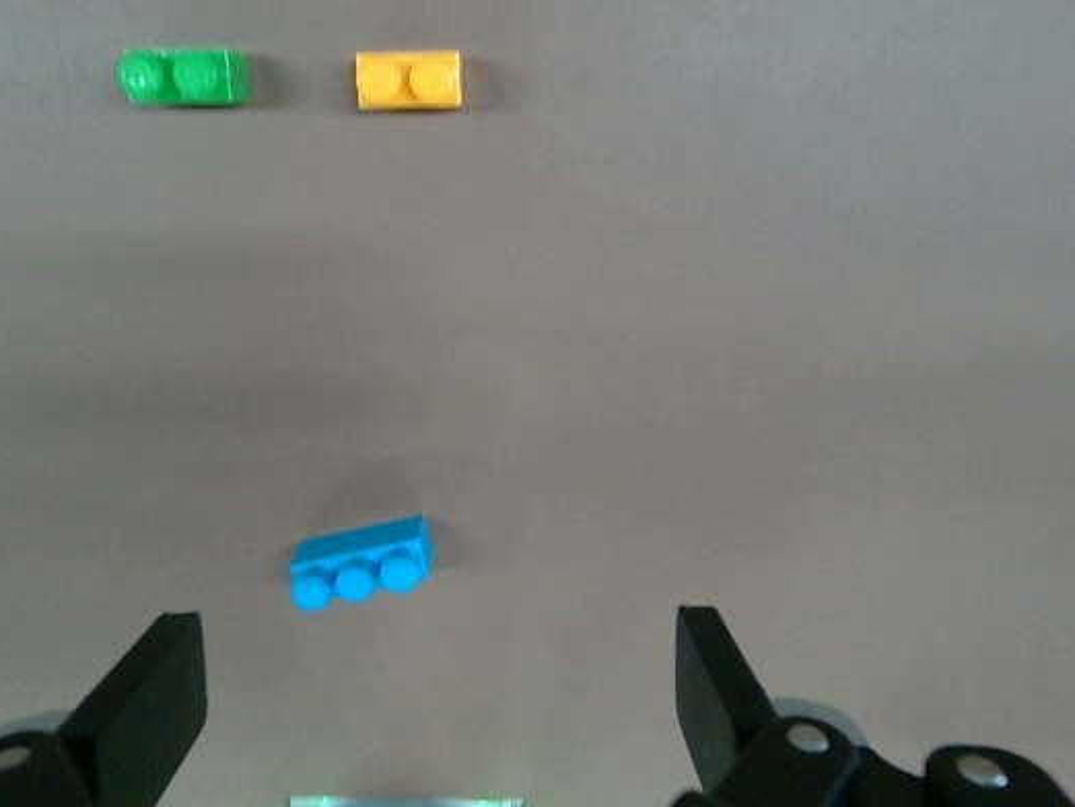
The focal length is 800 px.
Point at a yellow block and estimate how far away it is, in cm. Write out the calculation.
Location: (394, 81)
Opposite edges: (357, 82), (460, 79)
Span in pixels = √((460 - 357)² + (82 - 79)²) = 103 px
Real span ≈ 6.0 cm
Depth = focal length × real span / span in pixels = 800 × 6.0 / 103 = 46.6 cm
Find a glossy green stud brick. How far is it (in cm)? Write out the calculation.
Location: (161, 77)
Opposite edges: (118, 77), (248, 77)
Span in pixels = 248 - 118 = 130 px
Real span ≈ 7.5 cm
Depth = focal length × real span / span in pixels = 800 × 7.5 / 130 = 46.2 cm
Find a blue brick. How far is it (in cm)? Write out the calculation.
Location: (349, 565)
Opposite edges: (293, 579), (434, 548)
Span in pixels = √((434 - 293)² + (579 - 548)²) = 144 px
Real span ≈ 10.0 cm
Depth = focal length × real span / span in pixels = 800 × 10.0 / 144 = 55.6 cm
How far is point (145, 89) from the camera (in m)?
0.470
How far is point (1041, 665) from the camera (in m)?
0.624
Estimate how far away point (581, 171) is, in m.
0.530
